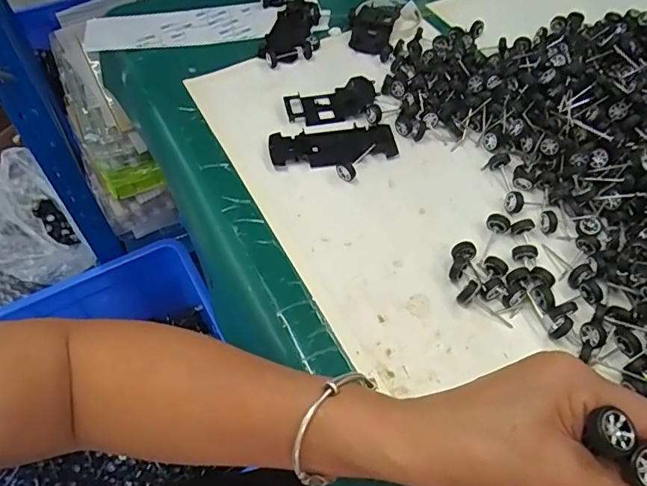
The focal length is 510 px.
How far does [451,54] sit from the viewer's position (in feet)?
1.93

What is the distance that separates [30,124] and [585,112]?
0.71 m

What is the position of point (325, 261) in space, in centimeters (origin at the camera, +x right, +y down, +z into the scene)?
(0.2, 1.6, 43.5)

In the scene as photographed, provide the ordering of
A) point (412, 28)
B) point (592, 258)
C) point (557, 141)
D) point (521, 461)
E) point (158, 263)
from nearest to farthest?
point (521, 461)
point (592, 258)
point (557, 141)
point (412, 28)
point (158, 263)

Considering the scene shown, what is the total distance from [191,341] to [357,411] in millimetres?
108

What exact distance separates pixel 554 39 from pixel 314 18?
0.955 feet

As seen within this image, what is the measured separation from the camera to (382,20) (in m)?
0.63

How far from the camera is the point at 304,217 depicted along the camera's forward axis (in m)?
0.46

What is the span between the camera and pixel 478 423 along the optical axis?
0.23 metres

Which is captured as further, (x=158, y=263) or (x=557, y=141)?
(x=158, y=263)

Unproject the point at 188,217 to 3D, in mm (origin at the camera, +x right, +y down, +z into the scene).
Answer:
(-273, -52, 1028)

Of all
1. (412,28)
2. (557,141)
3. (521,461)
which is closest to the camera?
(521,461)

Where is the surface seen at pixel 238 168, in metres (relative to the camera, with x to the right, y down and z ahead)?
(-0.082, -0.072, 0.493)

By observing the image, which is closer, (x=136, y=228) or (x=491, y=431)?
(x=491, y=431)

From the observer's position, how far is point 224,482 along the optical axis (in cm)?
51.8

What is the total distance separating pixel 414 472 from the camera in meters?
0.24

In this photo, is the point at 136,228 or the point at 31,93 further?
the point at 136,228

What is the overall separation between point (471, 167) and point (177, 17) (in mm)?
422

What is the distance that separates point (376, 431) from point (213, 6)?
0.60 m

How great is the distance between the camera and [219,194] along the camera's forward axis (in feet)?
1.55

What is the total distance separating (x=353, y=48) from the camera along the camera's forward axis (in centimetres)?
61.0

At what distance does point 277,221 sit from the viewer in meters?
0.45

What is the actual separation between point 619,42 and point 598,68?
0.103 ft
